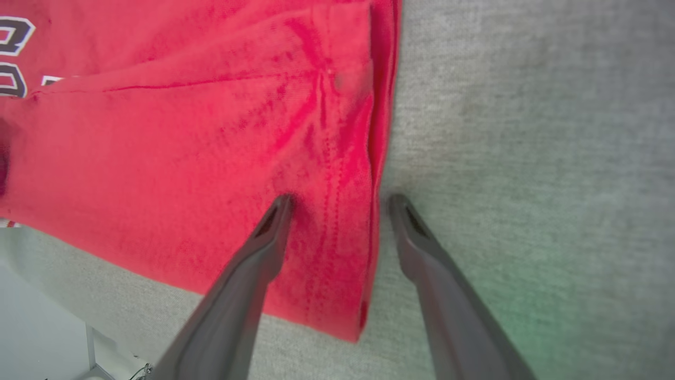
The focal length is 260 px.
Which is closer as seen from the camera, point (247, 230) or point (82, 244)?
point (247, 230)

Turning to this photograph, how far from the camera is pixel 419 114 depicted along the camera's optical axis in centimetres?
8.0

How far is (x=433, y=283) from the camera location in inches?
2.68

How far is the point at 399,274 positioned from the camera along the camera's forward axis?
94 mm

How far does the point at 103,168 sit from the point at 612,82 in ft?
0.754

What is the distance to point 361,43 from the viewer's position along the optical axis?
0.079m

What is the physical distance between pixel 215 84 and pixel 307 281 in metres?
0.091

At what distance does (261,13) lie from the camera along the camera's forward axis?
0.094m

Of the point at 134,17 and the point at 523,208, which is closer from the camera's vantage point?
the point at 523,208

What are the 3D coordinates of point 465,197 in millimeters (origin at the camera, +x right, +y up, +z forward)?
(40, -3, 80)

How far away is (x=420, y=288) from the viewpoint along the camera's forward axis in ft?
0.243

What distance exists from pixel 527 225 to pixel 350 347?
84 mm

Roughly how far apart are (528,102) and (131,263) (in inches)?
8.61

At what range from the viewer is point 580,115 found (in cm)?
6.6

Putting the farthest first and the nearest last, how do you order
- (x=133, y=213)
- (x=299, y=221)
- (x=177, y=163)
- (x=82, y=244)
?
(x=82, y=244), (x=133, y=213), (x=177, y=163), (x=299, y=221)

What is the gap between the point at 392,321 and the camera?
9.8 centimetres

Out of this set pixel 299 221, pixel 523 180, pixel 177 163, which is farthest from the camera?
pixel 177 163

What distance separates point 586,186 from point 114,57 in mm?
207

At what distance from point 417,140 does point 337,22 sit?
45mm

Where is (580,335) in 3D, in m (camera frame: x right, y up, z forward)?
(0.076, -0.046, 0.075)

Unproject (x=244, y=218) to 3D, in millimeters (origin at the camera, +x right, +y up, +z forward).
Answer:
(-41, -14, 114)

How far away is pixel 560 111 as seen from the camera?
67 mm

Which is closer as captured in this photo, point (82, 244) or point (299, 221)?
point (299, 221)
